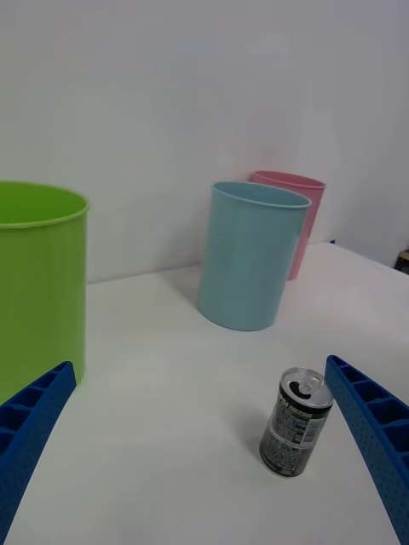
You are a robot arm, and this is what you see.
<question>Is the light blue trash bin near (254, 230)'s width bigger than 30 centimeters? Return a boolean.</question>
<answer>false</answer>
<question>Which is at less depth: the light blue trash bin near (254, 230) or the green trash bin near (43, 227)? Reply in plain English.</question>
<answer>The green trash bin sits closer.</answer>
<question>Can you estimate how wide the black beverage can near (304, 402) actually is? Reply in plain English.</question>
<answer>Around 4.6 centimeters, I'd say.</answer>
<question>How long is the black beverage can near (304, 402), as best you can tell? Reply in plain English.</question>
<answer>It comes to about 11.1 centimeters.</answer>
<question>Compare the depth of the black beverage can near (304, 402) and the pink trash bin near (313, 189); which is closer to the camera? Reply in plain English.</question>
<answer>Looks like the black beverage can.</answer>
